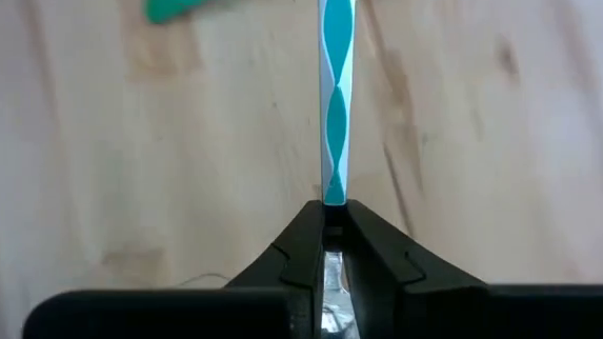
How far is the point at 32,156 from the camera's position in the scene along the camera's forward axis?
0.193 meters

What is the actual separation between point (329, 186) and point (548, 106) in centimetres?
16.9

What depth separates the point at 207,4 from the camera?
0.197 meters

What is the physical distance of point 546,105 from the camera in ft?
0.632

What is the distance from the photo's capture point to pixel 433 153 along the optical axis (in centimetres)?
19.2

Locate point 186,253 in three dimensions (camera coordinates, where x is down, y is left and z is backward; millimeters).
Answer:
(46, 63, -190)

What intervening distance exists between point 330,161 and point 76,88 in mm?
173

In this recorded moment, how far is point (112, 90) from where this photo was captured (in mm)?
195

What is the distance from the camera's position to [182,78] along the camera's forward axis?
0.639 feet

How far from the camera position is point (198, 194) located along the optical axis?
0.629ft

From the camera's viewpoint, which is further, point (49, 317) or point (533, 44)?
point (533, 44)

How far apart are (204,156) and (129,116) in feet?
0.159

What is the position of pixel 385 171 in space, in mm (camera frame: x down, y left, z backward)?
(1, -47, -192)

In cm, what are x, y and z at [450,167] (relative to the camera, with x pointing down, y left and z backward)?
(-0.1, -8.4, -19.1)

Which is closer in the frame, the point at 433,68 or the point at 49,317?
the point at 49,317

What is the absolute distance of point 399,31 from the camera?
0.641ft

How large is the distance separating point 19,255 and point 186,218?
0.094m

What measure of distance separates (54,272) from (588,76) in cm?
32.2

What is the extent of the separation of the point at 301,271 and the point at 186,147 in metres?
0.147

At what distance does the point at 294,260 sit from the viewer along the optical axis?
0.068 meters
